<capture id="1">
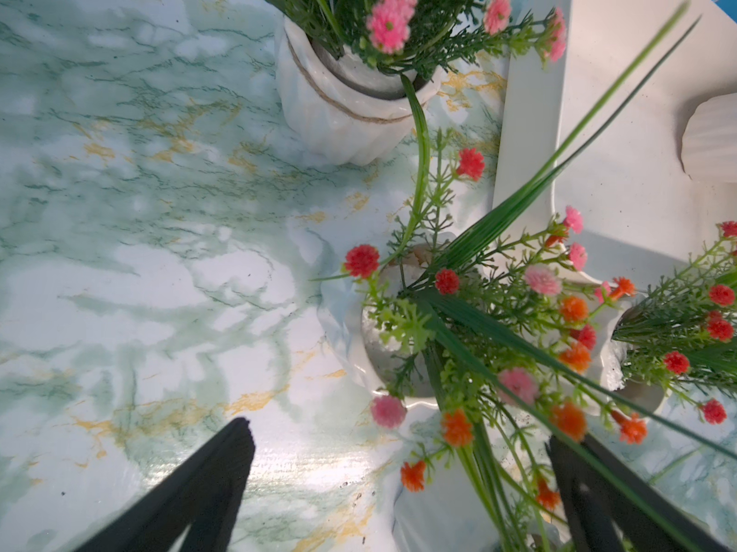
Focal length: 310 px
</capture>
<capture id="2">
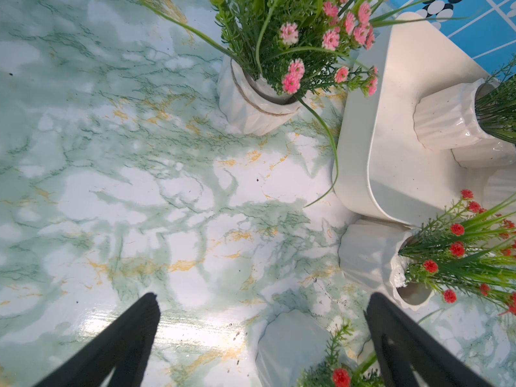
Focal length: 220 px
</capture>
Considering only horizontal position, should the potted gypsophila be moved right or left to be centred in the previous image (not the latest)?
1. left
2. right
1. left
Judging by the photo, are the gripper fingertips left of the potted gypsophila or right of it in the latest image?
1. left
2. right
1. left
